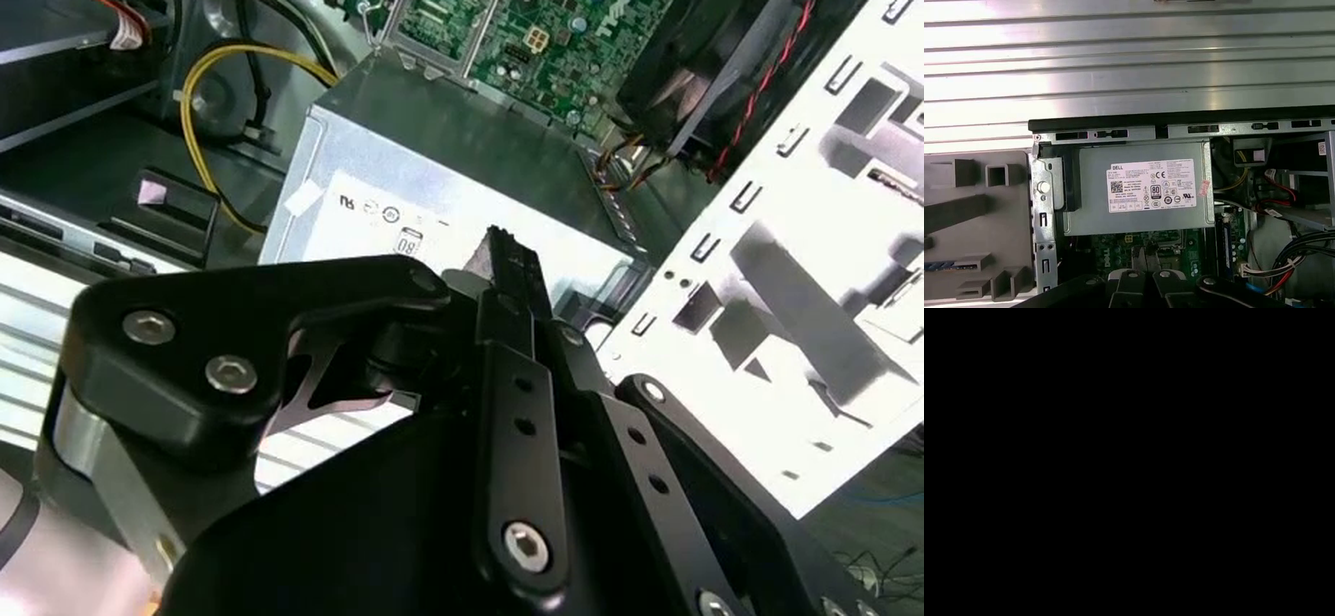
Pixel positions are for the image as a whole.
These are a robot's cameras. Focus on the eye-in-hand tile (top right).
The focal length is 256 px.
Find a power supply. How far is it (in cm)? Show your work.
Position in the image: (1142, 189)
Edge pixels: (1081, 190), (1208, 183)
Size in pixels = sqrt((1208 - 1081)^2 + (190 - 183)^2) = 127 px
Actual size: about 11.2 cm
Depth = focal length * actual size / size in pixels = 256 * 11.2 / 127 = 22.6 cm
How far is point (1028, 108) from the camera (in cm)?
38.3
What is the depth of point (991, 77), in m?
0.384
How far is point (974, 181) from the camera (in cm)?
37.0
